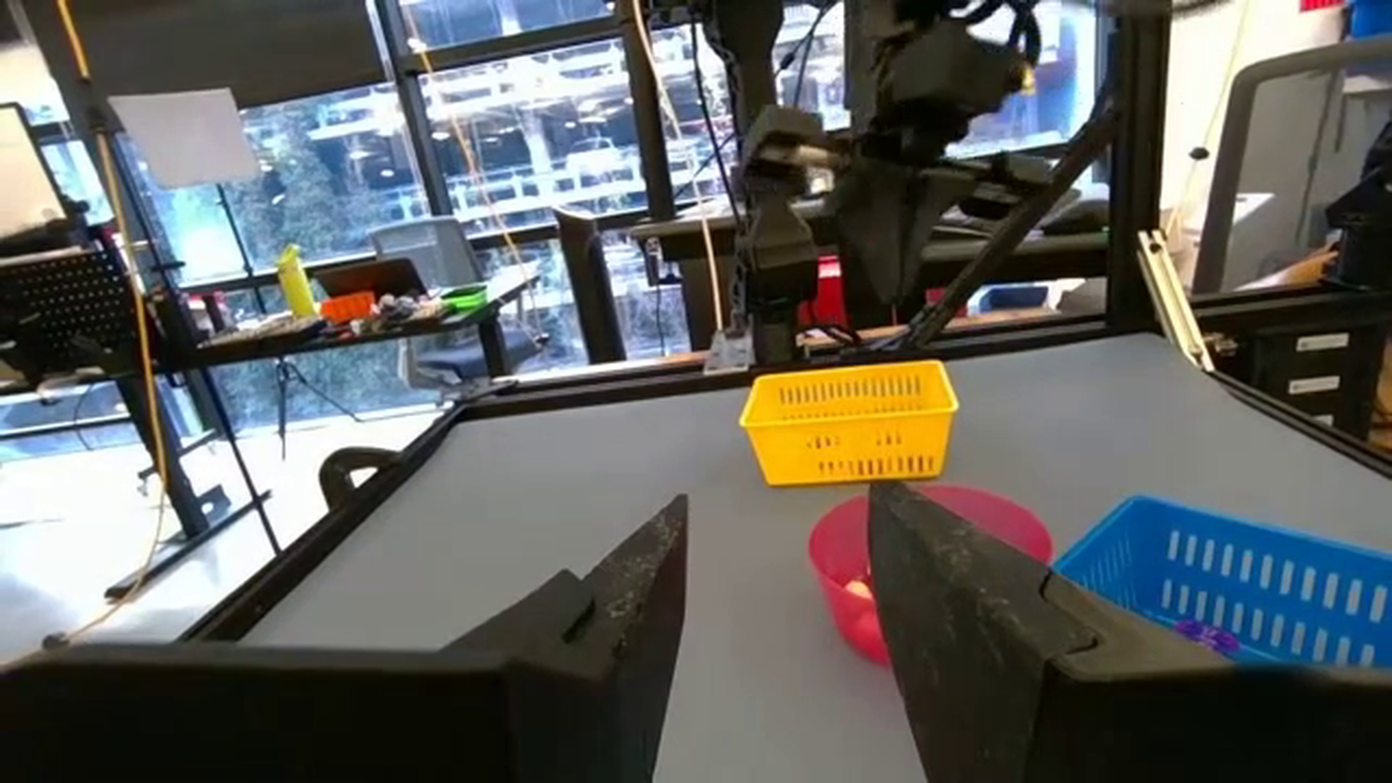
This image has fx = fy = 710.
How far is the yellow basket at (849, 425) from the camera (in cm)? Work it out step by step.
Physical span ≈ 14.5 cm
Opposite edges: (747, 431), (953, 418)
Span in pixels = √((953 − 747)² + (431 − 418)²) = 206 px
Depth = focal length × physical span ÷ span in pixels = 710 × 14.5 ÷ 206 = 50.0 cm
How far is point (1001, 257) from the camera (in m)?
0.722
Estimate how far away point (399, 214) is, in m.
3.509
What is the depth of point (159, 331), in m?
2.111
